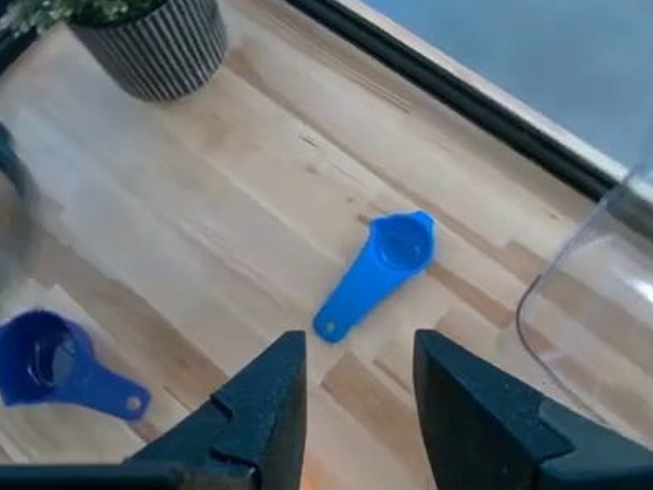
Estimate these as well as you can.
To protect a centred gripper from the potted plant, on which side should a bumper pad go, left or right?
left
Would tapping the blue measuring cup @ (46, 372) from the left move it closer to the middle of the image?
yes
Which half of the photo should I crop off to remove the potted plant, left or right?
left
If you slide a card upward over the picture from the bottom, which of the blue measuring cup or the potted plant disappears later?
the potted plant
